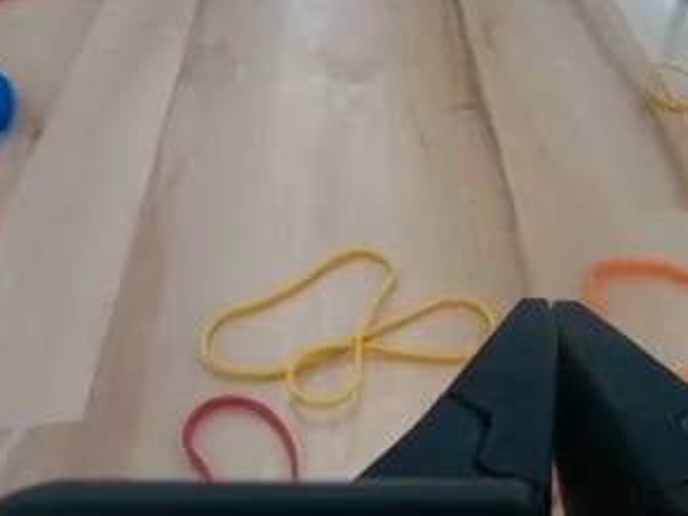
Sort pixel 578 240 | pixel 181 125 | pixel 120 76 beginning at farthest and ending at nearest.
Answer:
1. pixel 120 76
2. pixel 181 125
3. pixel 578 240

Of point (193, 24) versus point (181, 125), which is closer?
point (181, 125)

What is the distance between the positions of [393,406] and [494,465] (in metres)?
0.173

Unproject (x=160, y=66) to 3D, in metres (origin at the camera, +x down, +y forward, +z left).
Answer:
(-0.088, 0.364, 0.082)

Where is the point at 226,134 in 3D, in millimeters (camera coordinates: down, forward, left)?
(-52, 326, 47)

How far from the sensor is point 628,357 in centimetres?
8.1

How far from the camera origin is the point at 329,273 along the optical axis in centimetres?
27.0

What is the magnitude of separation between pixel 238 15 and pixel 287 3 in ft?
0.090

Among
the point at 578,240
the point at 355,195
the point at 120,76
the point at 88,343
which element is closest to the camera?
the point at 88,343

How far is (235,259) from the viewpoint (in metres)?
0.276

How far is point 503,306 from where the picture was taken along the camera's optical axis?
0.256 m

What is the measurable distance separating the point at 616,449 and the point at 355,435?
162mm

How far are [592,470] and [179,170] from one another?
0.841 ft

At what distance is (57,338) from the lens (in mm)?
255

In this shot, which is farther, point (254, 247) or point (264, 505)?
point (254, 247)

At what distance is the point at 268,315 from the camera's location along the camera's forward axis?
25.8 centimetres

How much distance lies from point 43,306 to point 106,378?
0.039 metres

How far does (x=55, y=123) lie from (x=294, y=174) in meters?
0.104

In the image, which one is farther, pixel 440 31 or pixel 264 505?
pixel 440 31

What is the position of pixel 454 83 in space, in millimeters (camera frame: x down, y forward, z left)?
(-83, 352, -52)

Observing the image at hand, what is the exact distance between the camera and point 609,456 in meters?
0.070

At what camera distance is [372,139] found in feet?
1.062

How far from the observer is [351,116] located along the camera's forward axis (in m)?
0.335
